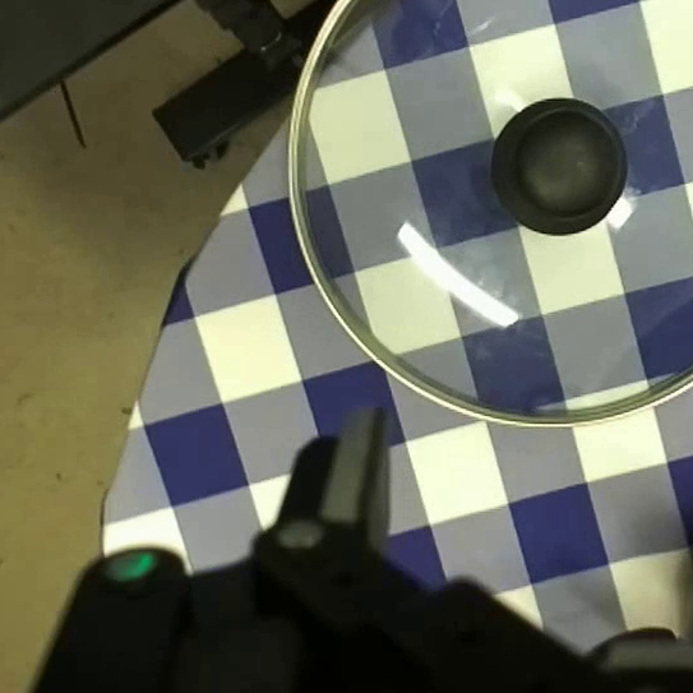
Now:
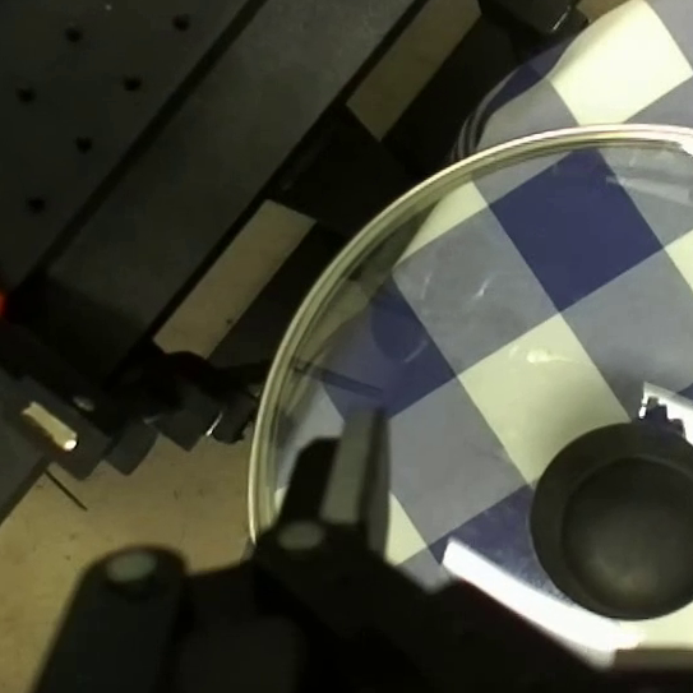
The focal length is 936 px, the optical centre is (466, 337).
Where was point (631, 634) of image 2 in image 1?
[531, 262]
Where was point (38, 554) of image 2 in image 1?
out of view
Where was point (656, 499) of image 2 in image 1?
[585, 141]
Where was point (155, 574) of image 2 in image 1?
on the gripper
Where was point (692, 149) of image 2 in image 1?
out of view
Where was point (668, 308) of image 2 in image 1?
[629, 43]
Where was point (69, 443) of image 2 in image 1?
out of view
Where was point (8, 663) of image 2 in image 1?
out of view
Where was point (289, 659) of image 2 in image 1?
on the gripper
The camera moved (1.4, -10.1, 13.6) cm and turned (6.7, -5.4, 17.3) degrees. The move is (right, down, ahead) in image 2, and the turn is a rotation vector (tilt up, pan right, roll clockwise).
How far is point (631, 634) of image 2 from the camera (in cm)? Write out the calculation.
Same point in image 1: (531, 262)
Lens distortion: small
Without the rotation = (531, 262) rotated by (-6.7, 5.4, -17.3) degrees = (610, 341)
Parallax in y = 341 - 634 = -293 px
Pixels from centre = 341 - 337 = 4 px
Depth = (focal length × move down - pixels from centre × move ahead) / parallax = (936 × (-10.1) - 4 × 13.6) / (-293) = (-9453.6 - 54.4) / (-293) = -9508 / (-293) = 32.5 cm
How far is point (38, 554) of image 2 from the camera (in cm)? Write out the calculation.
Same point in image 1: out of view, so can't triangulate
Depth ≈ 114.2 cm
